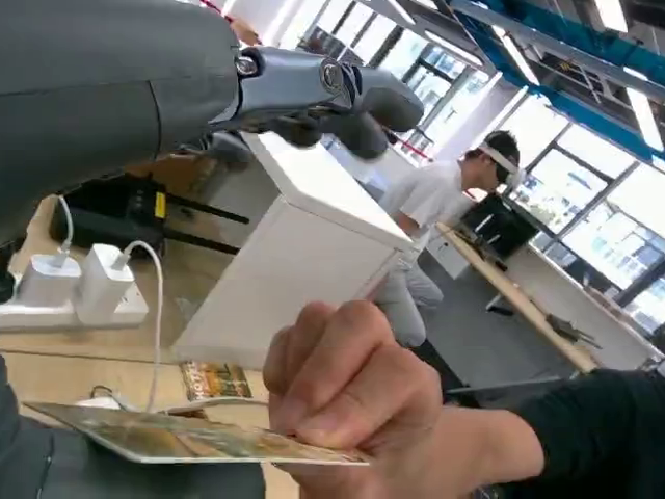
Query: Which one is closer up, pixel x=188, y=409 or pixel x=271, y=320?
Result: Pixel x=188, y=409.
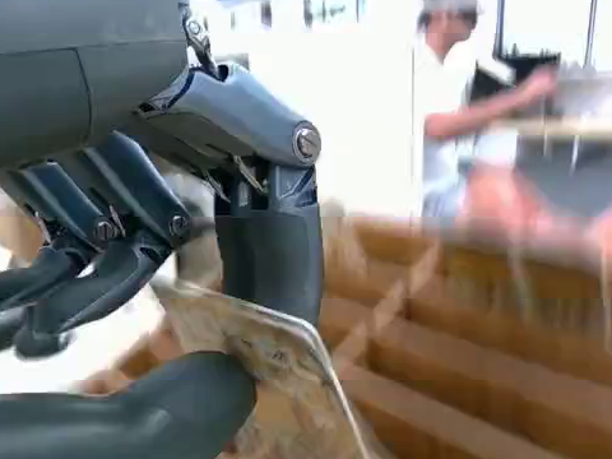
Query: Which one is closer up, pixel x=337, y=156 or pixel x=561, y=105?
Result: Pixel x=337, y=156.
